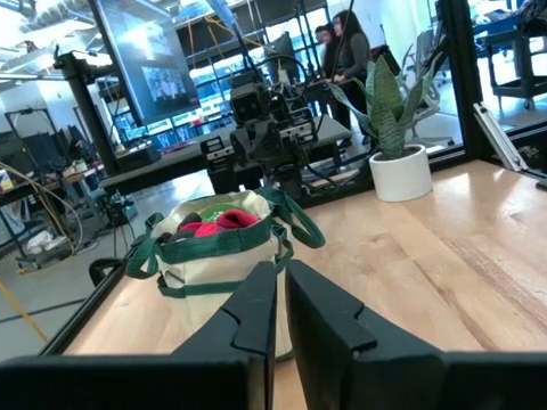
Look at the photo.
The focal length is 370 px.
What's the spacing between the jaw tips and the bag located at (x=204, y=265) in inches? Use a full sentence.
The distance from the fingertips to the bag located at (x=204, y=265) is 8.5 inches.

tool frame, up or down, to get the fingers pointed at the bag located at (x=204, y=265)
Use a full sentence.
In the gripper's own frame, the vertical direction toward the bag located at (x=204, y=265) is down.

